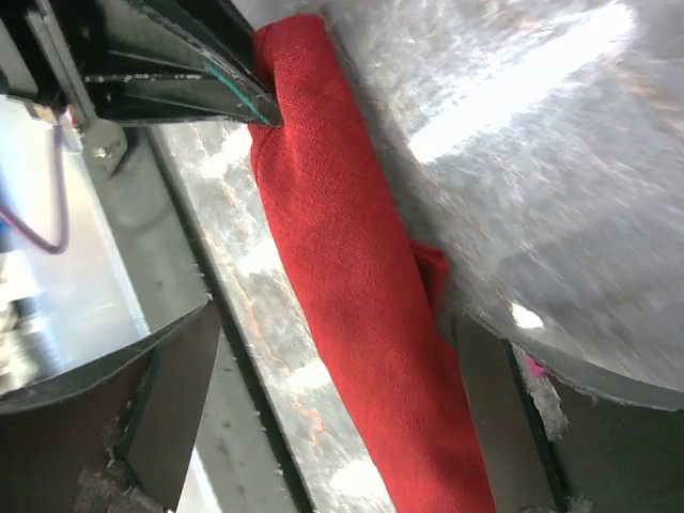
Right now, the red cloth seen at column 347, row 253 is 29 mm from the gripper tips.
